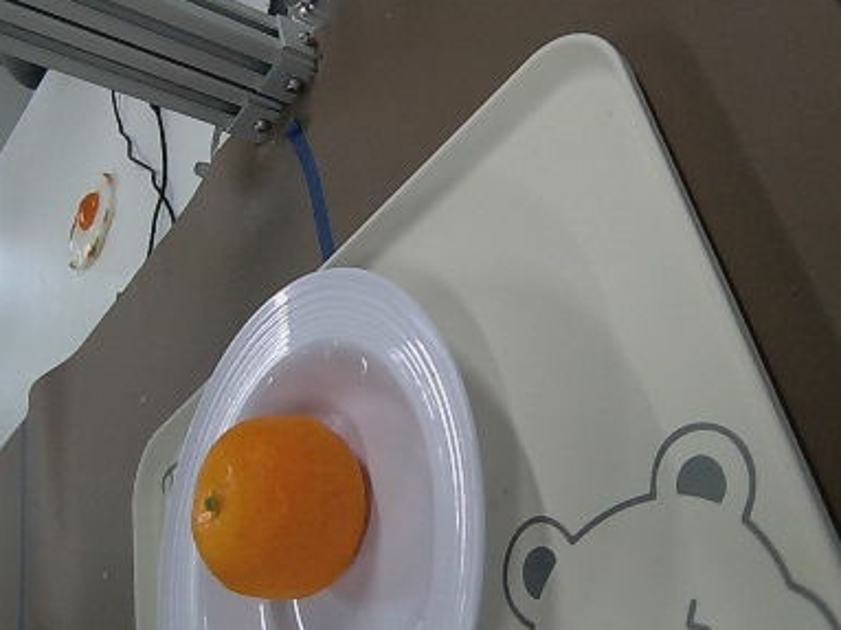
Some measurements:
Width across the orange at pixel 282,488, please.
6.8cm
